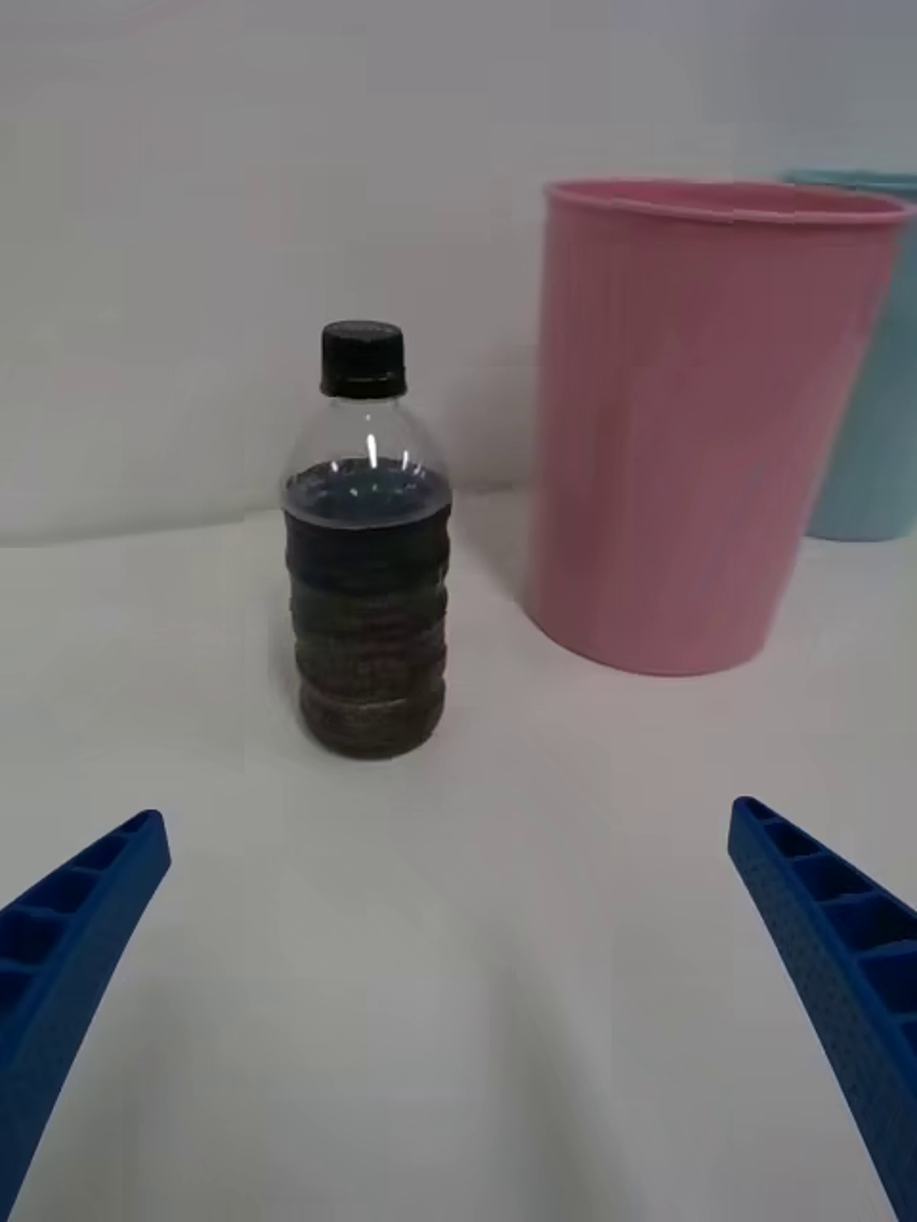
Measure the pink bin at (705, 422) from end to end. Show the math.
Actual size ≈ 26.8 cm
Opposite edges: (696, 674), (727, 184)
Size in pixels = √((727 − 696)² + (674 − 184)²) = 491 px
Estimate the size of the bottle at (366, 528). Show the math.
Actual size ≈ 18.5 cm
Opposite edges: (366, 321), (366, 758)
Size in pixels = 758 − 321 = 437 px
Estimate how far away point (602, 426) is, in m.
0.35
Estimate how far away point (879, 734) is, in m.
0.36
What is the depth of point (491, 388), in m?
0.55
